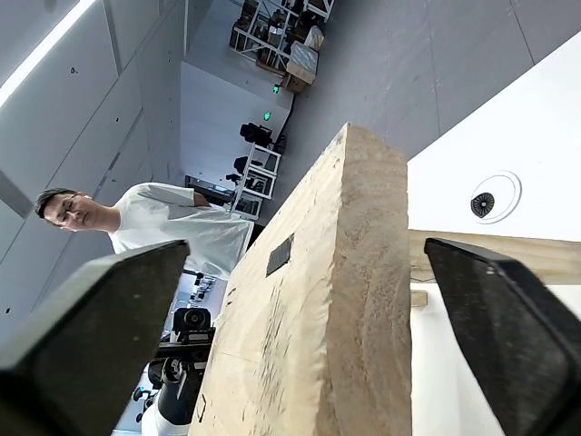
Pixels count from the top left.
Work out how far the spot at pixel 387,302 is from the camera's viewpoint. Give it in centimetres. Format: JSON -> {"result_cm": 7.1}
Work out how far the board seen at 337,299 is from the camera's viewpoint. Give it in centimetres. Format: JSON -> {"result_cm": 6.5}
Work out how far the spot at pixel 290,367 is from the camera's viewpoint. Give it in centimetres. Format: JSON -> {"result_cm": 7.6}
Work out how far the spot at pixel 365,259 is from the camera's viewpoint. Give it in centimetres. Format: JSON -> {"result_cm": 7.4}
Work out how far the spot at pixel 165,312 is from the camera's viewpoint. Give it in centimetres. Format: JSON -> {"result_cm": 8.2}
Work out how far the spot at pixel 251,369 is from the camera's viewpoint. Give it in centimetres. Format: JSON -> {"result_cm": 11.2}
